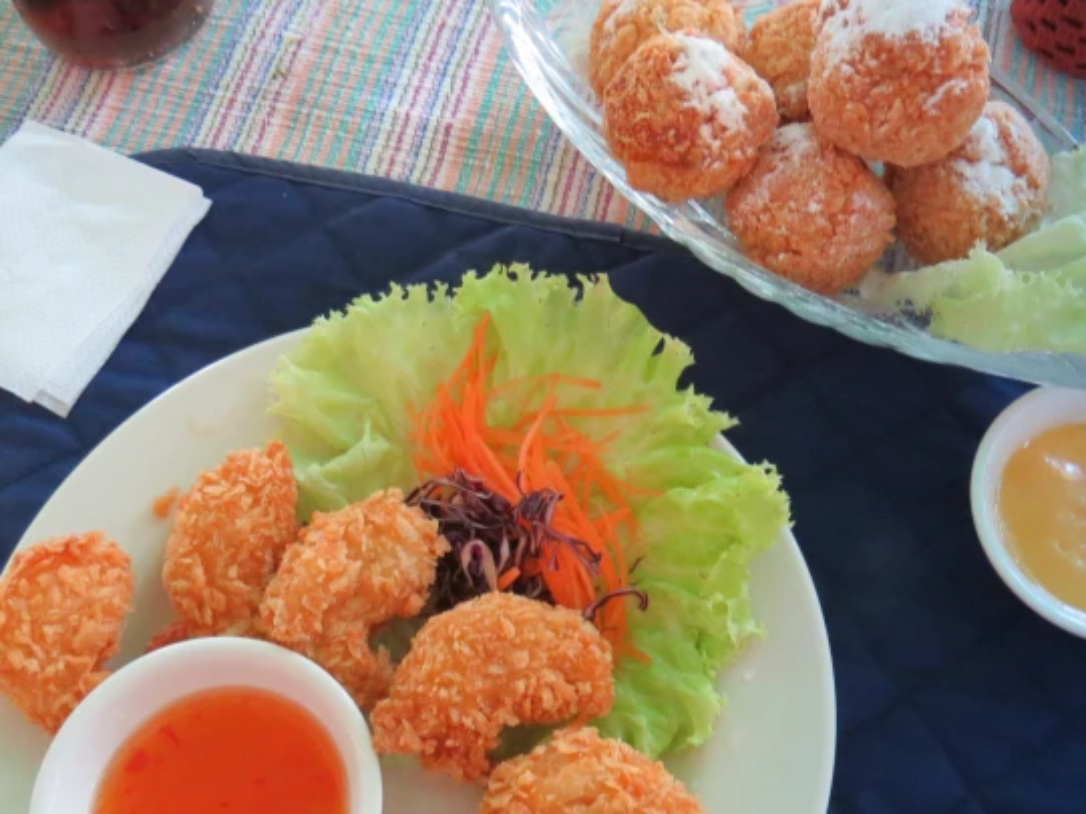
The shredded carrot — how long is it?
[1] 9.3 centimetres
[2] 3.5 centimetres
[3] 15.1 centimetres
[4] 5.7 centimetres
-> [1]
Please tell me the depth of the small white bowl at x=89, y=768 as seen from the camera.
[1] 59.0 centimetres
[2] 41.4 centimetres
-> [2]
